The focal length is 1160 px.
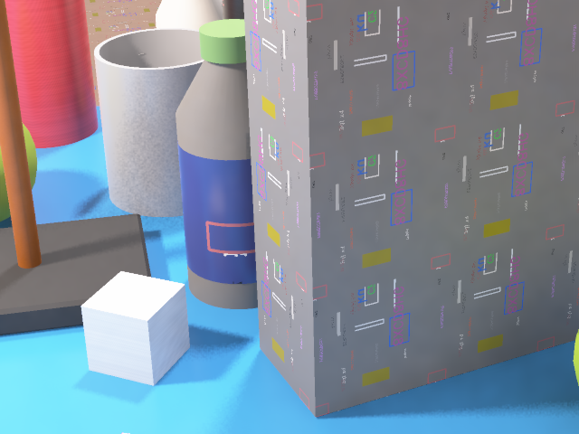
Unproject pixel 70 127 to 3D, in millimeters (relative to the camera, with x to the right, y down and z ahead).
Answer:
(-151, -62, 798)

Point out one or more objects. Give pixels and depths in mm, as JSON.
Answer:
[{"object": "block", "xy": [136, 327], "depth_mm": 527}]

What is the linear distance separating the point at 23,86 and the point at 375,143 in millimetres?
382

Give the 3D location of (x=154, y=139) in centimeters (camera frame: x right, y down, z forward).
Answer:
(-7.8, -4.5, 67.3)

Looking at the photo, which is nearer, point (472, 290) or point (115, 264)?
point (472, 290)

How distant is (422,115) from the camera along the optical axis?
470mm

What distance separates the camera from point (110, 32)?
384.4 cm

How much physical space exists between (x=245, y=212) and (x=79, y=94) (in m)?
0.27

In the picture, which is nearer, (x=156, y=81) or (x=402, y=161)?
(x=402, y=161)

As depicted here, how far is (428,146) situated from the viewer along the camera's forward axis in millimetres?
477

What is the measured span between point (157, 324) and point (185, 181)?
0.08 meters

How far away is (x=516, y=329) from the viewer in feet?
1.77

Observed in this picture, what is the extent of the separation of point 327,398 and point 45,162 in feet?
1.12

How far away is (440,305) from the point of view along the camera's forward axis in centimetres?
51.5

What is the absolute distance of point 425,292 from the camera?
509 mm

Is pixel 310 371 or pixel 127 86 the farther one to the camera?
pixel 127 86

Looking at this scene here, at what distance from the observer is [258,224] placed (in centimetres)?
52.7

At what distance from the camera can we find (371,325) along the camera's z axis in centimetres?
50.3
